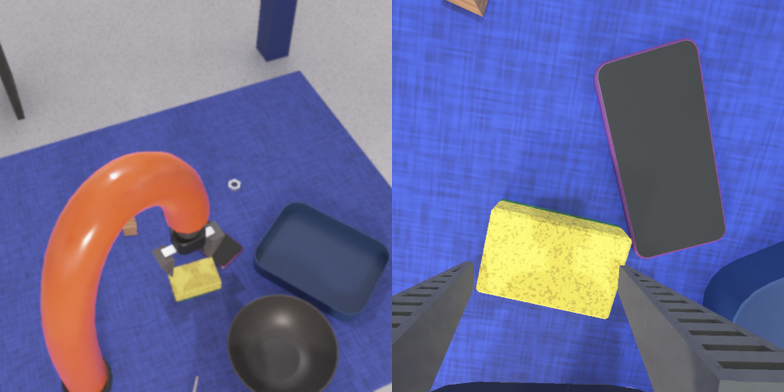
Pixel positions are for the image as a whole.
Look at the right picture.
> How far forward must the end effector still travel before its fingertips draw level with the sponge at column 552, row 259?
(A) 2.5 in
(B) 9.6 in
(C) 4.9 in
(D) 1.3 in
(D)
> Forward distance along the gripper's axis, fingertips to the phone?
(A) 1.1 in
(B) 2.2 in
(C) 0.6 in
(B)
> For the phone, what's the left/right correction for the gripper?
(A) 3.2 in left
(B) 3.2 in right
(B)
